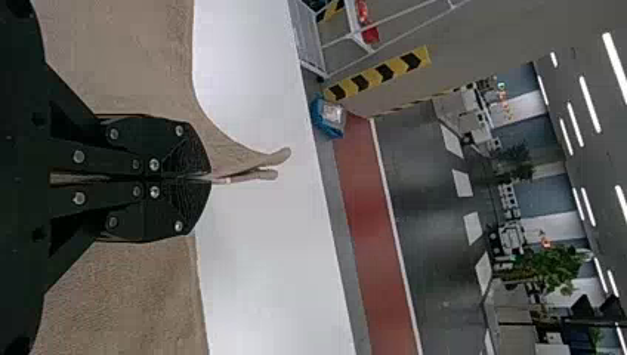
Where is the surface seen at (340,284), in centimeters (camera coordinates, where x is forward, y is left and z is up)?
(54.4, -3.8, -18.4)

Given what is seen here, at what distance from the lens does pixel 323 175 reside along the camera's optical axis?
2276 mm

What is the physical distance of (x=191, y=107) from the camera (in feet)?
1.209

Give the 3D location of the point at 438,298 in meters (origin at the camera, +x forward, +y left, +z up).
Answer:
(3.638, -1.368, -1.388)

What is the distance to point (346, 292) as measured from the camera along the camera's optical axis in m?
2.182

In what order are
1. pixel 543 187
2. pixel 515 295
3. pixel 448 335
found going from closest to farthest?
pixel 448 335 < pixel 515 295 < pixel 543 187

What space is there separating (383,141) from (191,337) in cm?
328.6

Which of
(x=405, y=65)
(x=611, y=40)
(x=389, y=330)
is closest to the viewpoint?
(x=405, y=65)

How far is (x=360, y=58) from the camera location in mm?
2231

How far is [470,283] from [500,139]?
7934mm

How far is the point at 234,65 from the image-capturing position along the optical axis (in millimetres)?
457

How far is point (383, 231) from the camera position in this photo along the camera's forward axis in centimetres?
288.0

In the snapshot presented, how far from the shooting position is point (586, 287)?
32.583 ft

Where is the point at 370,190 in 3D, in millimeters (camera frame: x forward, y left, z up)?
(2849, -461, -123)

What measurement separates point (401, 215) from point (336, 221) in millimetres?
1274

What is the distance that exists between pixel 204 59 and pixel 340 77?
2.029 m

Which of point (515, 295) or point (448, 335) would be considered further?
point (515, 295)

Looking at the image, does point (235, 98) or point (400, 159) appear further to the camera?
point (400, 159)

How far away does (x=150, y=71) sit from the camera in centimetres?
33.3

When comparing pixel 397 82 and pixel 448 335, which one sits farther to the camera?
pixel 448 335

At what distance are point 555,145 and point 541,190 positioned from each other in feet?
5.651

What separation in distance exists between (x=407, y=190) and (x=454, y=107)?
3909mm

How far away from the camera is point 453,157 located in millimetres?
6576
